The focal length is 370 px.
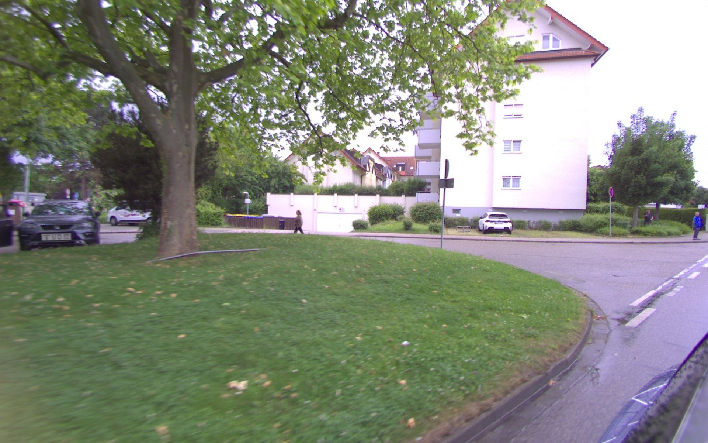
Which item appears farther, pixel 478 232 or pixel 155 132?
pixel 478 232

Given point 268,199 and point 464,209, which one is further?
point 268,199

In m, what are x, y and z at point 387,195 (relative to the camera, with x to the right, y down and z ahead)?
(3.96, -2.19, 37.93)

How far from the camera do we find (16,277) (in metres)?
4.81

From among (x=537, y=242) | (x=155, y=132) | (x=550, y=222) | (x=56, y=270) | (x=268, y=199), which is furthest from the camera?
(x=268, y=199)

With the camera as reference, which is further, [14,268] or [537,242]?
[537,242]

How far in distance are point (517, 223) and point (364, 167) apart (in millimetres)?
32830

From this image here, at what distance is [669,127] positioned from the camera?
24193 mm

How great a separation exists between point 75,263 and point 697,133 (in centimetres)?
3791

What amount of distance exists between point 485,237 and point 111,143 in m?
18.7

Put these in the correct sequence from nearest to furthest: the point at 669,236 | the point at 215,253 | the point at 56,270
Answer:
1. the point at 56,270
2. the point at 215,253
3. the point at 669,236

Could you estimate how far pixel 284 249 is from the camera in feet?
26.5

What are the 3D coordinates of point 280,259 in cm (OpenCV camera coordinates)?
(-129, 76, 682)

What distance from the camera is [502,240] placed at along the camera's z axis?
792 inches

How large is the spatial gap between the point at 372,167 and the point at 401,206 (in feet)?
104

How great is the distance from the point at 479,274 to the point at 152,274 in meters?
5.63

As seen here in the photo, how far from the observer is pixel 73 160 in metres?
23.7

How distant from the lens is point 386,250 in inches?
331

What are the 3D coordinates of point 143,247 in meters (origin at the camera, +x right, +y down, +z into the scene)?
(-4.71, 0.67, 8.39)

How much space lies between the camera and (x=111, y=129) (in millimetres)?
11689

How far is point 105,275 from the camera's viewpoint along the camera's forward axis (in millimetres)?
5244

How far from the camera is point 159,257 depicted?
22.2 ft

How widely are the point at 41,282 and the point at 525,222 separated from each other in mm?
29593
